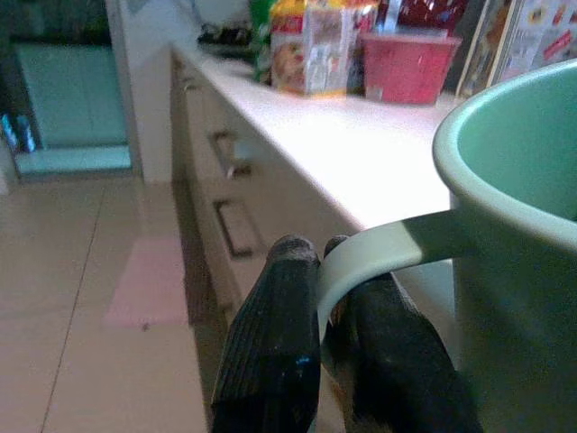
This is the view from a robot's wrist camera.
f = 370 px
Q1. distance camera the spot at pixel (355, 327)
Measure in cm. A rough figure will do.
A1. Around 6 cm.

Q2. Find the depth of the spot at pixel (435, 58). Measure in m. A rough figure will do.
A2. Approximately 0.47 m.

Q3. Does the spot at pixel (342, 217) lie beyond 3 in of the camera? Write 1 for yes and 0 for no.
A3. 1

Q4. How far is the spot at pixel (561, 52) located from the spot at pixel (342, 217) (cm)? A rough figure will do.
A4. roughly 58 cm

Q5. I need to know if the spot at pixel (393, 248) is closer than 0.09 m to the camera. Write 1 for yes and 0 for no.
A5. 1

